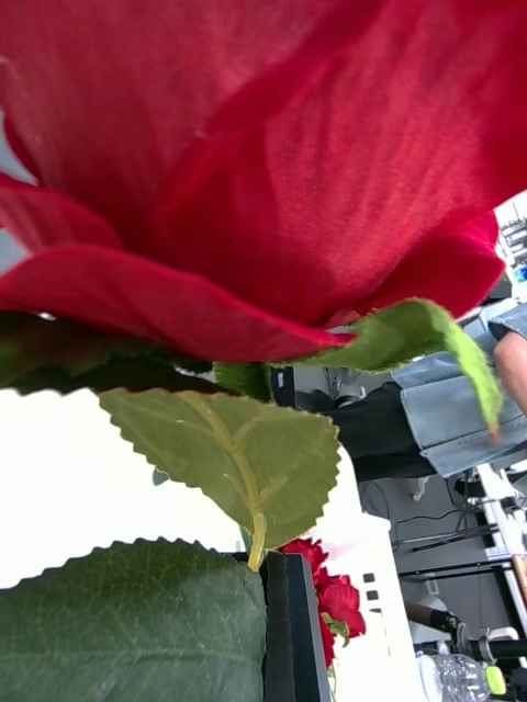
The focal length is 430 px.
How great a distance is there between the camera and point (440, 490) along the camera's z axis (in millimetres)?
3809

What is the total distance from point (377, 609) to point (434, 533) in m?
2.916

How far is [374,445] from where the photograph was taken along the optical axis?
1.175 m

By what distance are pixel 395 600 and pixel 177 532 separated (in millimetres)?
386

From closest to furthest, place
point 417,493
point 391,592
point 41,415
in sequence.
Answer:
point 41,415 → point 391,592 → point 417,493

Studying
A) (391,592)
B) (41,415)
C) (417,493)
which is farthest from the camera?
(417,493)

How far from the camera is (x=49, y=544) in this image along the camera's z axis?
0.390 meters

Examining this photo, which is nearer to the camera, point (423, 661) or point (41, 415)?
point (41, 415)

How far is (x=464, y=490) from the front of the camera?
3.596 metres

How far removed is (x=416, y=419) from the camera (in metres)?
1.130

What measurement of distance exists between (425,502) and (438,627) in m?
2.718

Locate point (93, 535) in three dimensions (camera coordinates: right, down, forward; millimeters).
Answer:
(-167, 185, 427)

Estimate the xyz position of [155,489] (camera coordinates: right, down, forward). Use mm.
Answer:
(-126, 165, 511)

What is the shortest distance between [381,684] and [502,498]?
7.388 feet

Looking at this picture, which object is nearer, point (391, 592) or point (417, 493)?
point (391, 592)

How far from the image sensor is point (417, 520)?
3129 millimetres

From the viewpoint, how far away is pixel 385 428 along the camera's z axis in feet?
3.823

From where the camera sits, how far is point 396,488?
10.676 ft

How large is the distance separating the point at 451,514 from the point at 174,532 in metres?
3.702

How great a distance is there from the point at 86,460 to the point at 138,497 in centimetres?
7.7

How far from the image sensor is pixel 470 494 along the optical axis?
141.19 inches

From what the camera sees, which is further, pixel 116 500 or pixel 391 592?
pixel 391 592

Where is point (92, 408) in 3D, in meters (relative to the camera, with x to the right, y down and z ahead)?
(-0.190, 0.065, 0.484)
